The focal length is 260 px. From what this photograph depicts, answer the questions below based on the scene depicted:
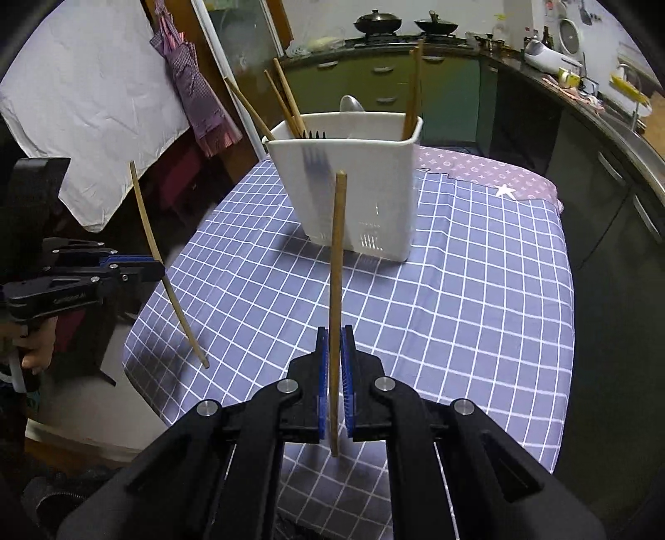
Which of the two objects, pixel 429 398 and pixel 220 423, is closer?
pixel 220 423

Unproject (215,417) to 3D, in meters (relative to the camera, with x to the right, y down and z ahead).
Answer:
(-0.036, 0.044, 0.065)

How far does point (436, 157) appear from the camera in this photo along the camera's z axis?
0.401 meters

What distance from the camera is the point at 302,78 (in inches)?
50.60

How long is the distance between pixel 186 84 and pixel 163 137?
0.279m

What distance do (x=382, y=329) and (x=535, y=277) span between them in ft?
0.670

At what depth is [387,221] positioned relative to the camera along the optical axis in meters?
0.244

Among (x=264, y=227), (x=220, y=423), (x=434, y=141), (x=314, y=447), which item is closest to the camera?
(x=220, y=423)

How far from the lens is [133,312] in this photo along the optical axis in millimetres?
1362

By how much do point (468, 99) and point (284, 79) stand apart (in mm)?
1652

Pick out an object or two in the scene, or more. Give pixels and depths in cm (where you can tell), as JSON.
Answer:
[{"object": "white cloth", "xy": [83, 108]}, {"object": "purple apron", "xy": [191, 96], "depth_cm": 86.4}]

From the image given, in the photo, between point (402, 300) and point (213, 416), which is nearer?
point (213, 416)

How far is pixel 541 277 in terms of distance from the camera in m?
0.236

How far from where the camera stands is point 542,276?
0.237 meters

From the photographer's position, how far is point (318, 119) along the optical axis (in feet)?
0.767

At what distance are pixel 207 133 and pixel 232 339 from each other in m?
1.255

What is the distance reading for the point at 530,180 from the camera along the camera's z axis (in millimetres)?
328

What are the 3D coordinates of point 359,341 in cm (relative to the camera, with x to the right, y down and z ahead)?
(3.0, 6.9, 25.5)
